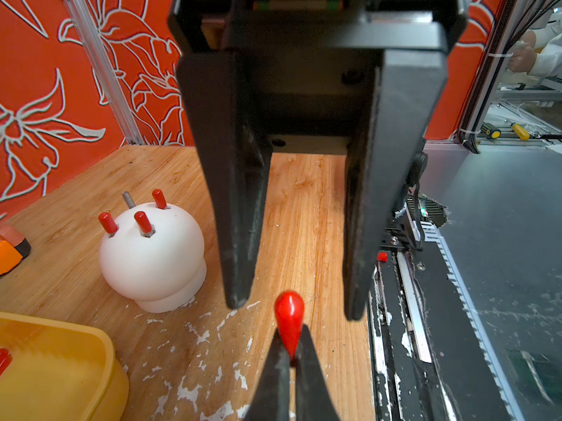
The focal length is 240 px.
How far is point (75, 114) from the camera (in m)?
0.655
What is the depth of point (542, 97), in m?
0.899
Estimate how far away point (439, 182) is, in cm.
51.2
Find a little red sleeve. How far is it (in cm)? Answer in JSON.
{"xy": [141, 221], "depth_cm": 26.0}
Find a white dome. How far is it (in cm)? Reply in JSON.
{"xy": [152, 262], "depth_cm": 27.0}
